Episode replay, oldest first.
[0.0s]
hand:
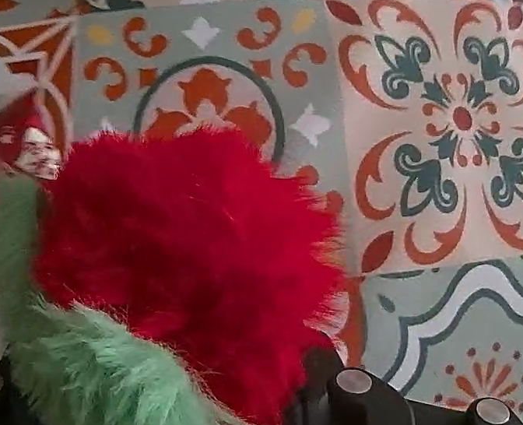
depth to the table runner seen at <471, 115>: 162 millimetres
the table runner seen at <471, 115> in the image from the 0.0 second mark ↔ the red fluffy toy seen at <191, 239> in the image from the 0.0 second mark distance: 130 millimetres
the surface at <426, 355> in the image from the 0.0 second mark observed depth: 150 millimetres
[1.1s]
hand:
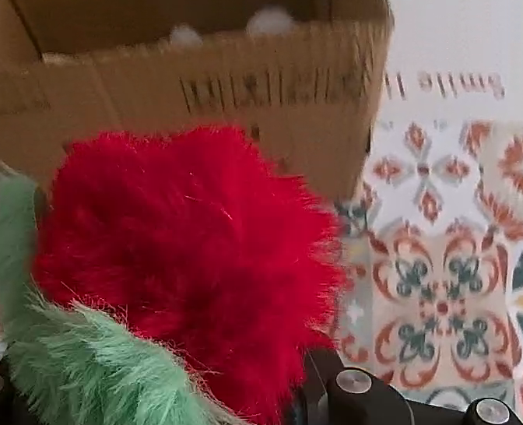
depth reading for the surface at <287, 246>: 79 millimetres
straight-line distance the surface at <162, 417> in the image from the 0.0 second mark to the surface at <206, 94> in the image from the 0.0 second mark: 117 millimetres
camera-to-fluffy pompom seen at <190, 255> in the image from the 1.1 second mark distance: 74 millimetres
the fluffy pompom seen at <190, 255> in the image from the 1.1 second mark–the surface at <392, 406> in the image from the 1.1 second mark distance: 44 millimetres
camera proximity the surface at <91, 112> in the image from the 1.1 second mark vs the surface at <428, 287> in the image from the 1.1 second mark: The surface at <91, 112> in the image from the 1.1 second mark
